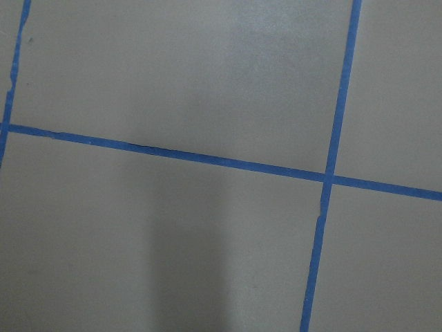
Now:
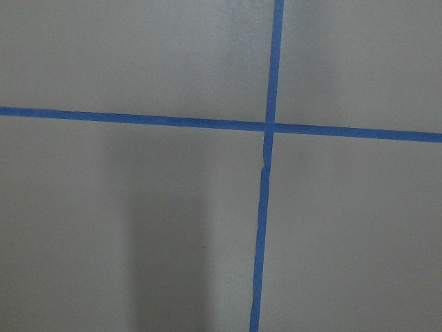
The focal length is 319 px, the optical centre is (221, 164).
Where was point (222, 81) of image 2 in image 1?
[286, 131]
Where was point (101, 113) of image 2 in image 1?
[169, 150]
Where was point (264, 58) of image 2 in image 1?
[329, 113]
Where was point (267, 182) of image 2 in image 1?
[322, 231]
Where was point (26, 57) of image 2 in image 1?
[102, 90]
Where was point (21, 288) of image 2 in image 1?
[73, 309]
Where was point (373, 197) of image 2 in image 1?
[423, 255]
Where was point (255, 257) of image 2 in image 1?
[304, 302]
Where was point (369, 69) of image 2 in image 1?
[428, 133]
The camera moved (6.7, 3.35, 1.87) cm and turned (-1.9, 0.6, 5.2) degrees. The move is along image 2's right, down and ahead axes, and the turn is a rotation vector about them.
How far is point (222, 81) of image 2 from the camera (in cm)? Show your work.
In image 1: (286, 131)
Lens distortion: small
Corrected for the turn = (286, 131) rotated by (1.9, -0.6, -5.2) degrees = (279, 115)
Disparity in x = 279 - 222 = 57 px
Pixels from centre = 279 - 221 = 58 px
Depth = (focal length * move right - pixels from centre * move ahead) / disparity = (319 * 6.7 - 58 * 1.87) / 57 = (2137.3 - 108.46) / 57 = 2028.84 / 57 = 35.6 cm
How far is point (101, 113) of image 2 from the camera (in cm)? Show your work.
In image 1: (169, 150)
Lens distortion: small
Corrected for the turn = (169, 150) rotated by (1.9, -0.6, -5.2) degrees = (164, 144)
Disparity in x = 164 - 101 = 63 px
Pixels from centre = 164 - 221 = -57 px
Depth = (focal length * move right - pixels from centre * move ahead) / disparity = (319 * 6.7 - (-57) * 1.87) / 63 = (2137.3 - (-106.59)) / 63 = 2243.89 / 63 = 35.6 cm
